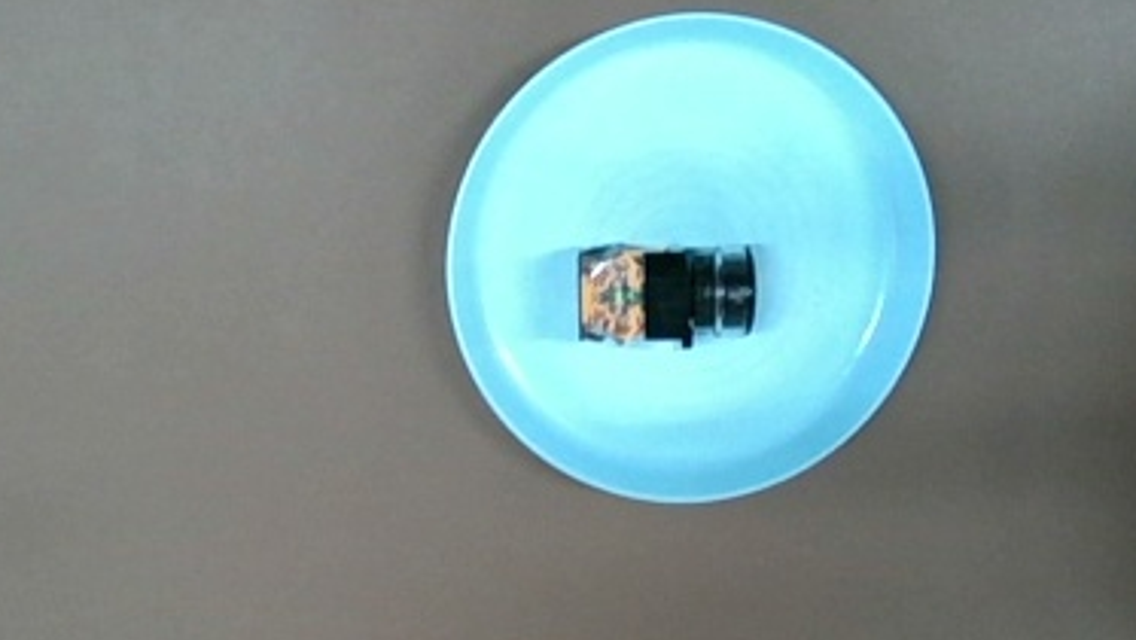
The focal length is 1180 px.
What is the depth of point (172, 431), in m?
0.495
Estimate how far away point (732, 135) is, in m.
0.449
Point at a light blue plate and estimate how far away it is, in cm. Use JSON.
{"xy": [692, 126], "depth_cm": 44.9}
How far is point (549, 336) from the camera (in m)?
0.473
